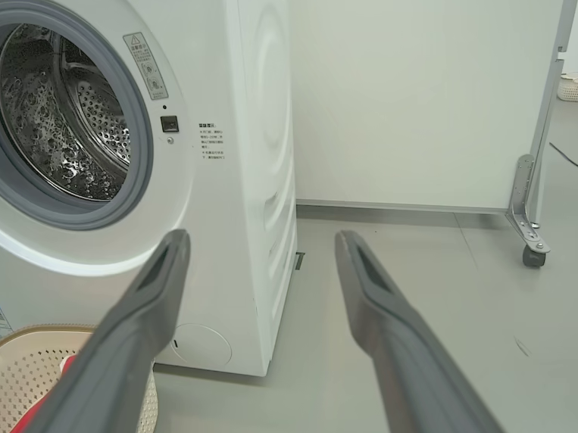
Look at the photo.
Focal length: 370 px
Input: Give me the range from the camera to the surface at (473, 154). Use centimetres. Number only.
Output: 101.9
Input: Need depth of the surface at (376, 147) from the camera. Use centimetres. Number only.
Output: 104.9
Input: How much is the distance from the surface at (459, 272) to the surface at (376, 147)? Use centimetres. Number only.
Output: 38.4
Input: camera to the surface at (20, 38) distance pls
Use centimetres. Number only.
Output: 56.6
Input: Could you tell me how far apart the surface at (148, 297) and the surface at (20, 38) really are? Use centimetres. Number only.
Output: 70.9
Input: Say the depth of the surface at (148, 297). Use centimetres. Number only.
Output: 7.9
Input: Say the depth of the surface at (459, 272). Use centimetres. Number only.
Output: 94.7
